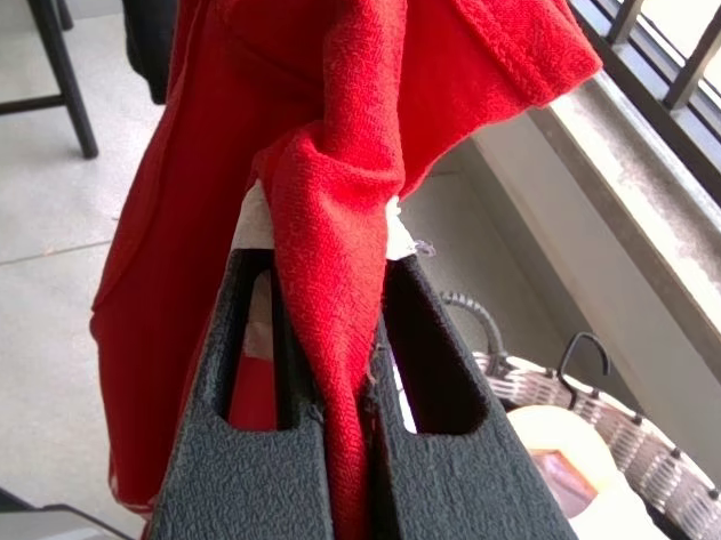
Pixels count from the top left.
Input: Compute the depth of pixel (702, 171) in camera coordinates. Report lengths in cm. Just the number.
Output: 89.5
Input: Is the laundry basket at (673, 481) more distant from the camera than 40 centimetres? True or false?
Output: true
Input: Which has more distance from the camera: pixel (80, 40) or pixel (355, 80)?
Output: pixel (80, 40)
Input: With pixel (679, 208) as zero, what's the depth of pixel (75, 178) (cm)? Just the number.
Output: 40.1
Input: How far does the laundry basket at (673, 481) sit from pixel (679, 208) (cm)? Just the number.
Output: 34.7
